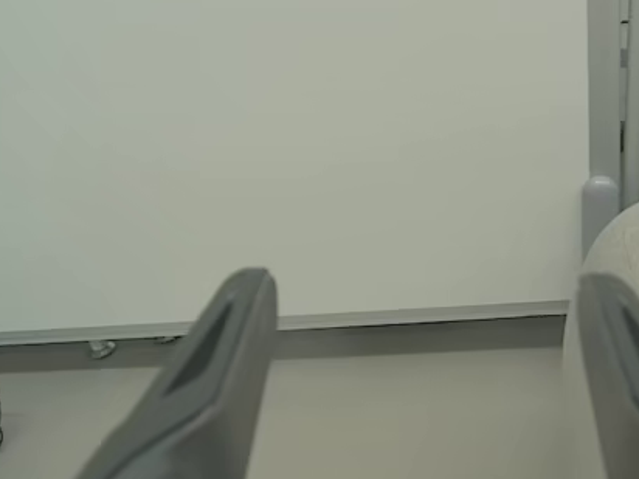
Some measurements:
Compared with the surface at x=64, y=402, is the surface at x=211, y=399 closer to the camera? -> Yes.
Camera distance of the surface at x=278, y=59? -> About 31.8 inches.
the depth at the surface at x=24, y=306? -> About 40.0 inches.
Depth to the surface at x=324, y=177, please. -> About 33.9 inches.
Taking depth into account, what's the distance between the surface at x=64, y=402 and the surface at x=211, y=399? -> About 39.2 inches.
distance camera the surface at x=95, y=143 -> About 35.1 inches.
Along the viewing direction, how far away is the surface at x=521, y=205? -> About 32.8 inches.
